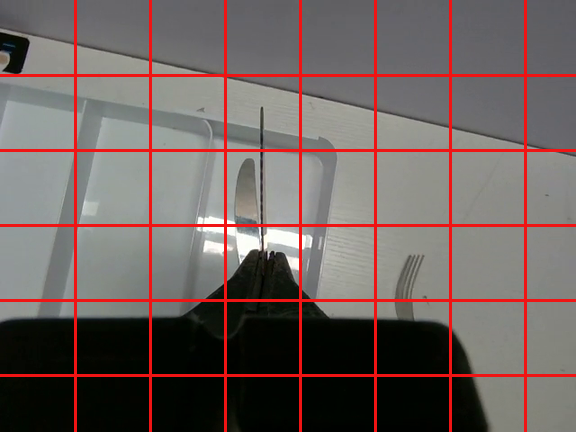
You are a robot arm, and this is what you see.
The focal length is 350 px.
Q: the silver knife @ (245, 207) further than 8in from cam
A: yes
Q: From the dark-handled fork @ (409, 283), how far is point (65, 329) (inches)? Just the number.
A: 12.7
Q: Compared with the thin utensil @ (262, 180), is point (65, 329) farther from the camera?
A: no
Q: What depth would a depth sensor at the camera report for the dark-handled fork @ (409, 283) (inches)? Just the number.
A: 12.7
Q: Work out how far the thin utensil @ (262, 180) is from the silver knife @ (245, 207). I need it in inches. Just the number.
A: 1.1
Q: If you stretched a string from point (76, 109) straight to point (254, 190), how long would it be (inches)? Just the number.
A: 6.5
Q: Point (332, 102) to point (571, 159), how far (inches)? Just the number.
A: 10.0
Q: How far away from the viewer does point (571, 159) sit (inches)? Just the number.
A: 14.0
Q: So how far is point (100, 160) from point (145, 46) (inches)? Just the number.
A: 4.1
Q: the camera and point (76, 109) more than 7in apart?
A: yes
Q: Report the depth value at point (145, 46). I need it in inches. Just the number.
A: 11.7
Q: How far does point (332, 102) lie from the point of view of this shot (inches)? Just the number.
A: 13.1
